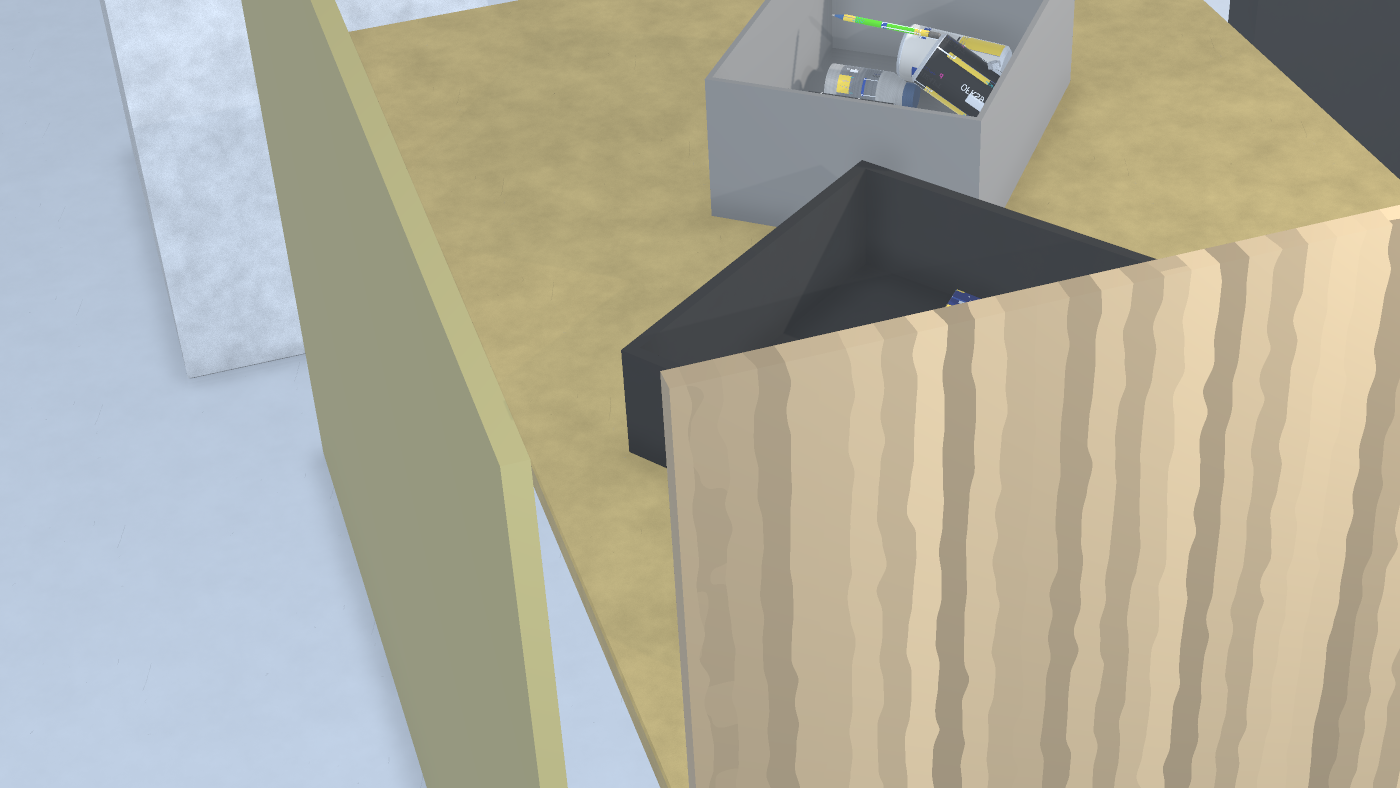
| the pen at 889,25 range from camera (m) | 2.7 |
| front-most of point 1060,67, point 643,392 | point 643,392 |
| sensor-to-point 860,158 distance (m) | 2.4 |
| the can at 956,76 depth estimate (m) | 2.6 |
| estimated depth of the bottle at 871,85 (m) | 2.7 |
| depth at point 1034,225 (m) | 2.3 |
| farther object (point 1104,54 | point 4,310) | point 4,310 |
